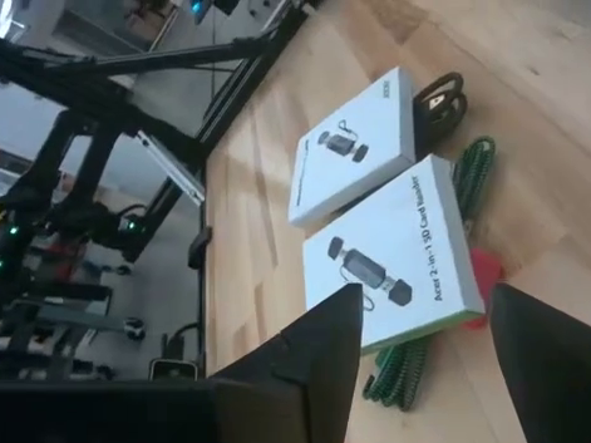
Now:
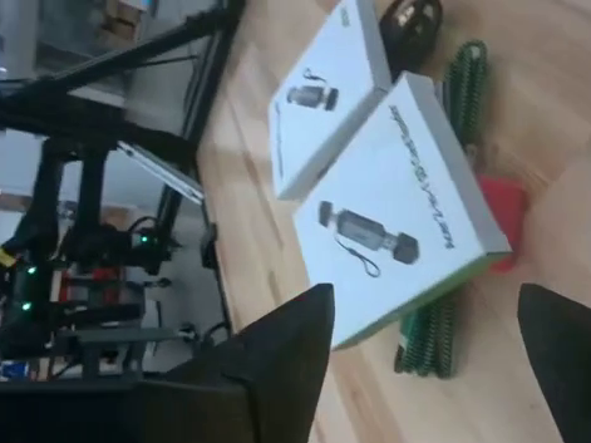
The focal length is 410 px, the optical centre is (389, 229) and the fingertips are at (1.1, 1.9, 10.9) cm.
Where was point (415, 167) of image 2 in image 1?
[423, 229]
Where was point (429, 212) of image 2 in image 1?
[427, 268]
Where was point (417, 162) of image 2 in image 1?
[424, 226]
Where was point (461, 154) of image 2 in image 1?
[461, 228]
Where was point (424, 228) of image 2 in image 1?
[420, 279]
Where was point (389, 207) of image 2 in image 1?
[393, 256]
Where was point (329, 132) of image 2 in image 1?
[352, 180]
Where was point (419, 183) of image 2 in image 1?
[423, 243]
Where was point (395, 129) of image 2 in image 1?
[413, 196]
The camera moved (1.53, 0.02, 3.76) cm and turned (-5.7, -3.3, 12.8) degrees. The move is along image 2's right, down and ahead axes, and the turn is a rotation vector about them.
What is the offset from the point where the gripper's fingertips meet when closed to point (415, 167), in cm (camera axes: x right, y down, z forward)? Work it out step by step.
Match in image 1: (423, 229)
Lens distortion: small
Corrected for the turn = (423, 229) rotated by (5.7, 3.3, -12.8) degrees = (442, 178)
Shift in x = 442 - 415 = 27 px
Pixels from centre = 442 - 389 = 53 px
Depth = (focal length * move right - pixels from centre * move ahead) / shift = (410 * 1.53 - 53 * 3.76) / 27 = (627.3 - 199.28) / 27 = 428.02 / 27 = 15.9 cm
Right of the camera = (x - centre x) * depth / focal length = (415 - 389) * 15.9 / 410 = 1.0 cm
Down from the camera = (y - centre y) * depth / focal length = (167 - 229) * 15.9 / 410 = -2.4 cm
From the fingertips = (right, down, depth) - fingertips = (1.0, -2.4, 15.9) - (1.1, 1.9, 10.9) = (-0.1, -4.3, 5.0) cm
Would closing now pinch that exact spot? no
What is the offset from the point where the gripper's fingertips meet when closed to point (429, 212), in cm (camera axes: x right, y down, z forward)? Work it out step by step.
Match in image 1: (427, 268)
Lens distortion: small
Corrected for the turn = (427, 268) rotated by (5.7, 3.3, -12.8) degrees = (454, 216)
Shift in x = 454 - 429 = 25 px
Pixels from centre = 454 - 389 = 65 px
Depth = (focal length * move right - pixels from centre * move ahead) / shift = (410 * 1.53 - 65 * 3.76) / 25 = (627.3 - 244.4) / 25 = 382.9 / 25 = 15.3 cm
Right of the camera = (x - centre x) * depth / focal length = (429 - 389) * 15.3 / 410 = 1.5 cm
Down from the camera = (y - centre y) * depth / focal length = (212 - 229) * 15.3 / 410 = -0.6 cm
From the fingertips = (right, down, depth) - fingertips = (1.5, -0.6, 15.3) - (1.1, 1.9, 10.9) = (0.4, -2.5, 4.4) cm
Would closing now pinch that exact spot? no
